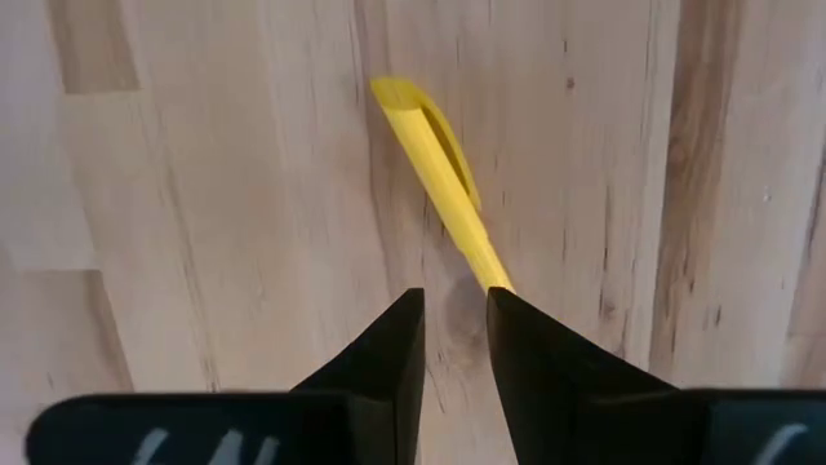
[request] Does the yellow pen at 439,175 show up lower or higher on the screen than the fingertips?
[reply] Higher.
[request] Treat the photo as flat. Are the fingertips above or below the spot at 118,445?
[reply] Above.
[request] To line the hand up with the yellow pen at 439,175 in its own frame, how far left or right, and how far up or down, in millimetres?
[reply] 5 millimetres to the left, 26 millimetres up.
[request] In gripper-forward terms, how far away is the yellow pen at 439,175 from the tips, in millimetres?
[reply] 35 millimetres.
